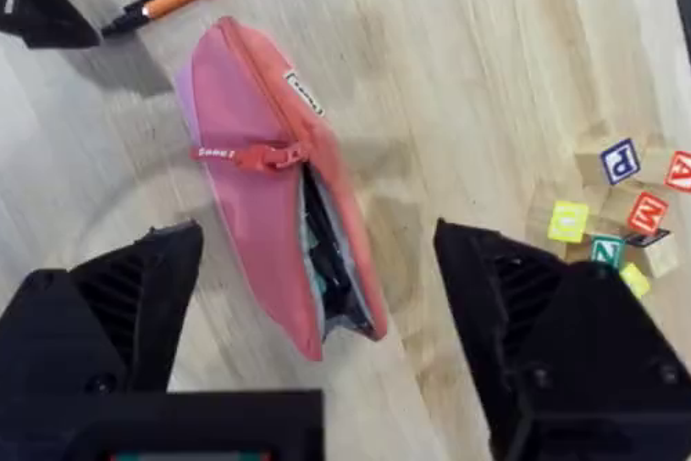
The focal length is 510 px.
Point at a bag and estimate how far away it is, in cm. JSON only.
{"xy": [268, 151], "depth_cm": 28.6}
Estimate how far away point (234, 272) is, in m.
0.387
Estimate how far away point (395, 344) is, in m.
0.418
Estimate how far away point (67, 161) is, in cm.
35.5
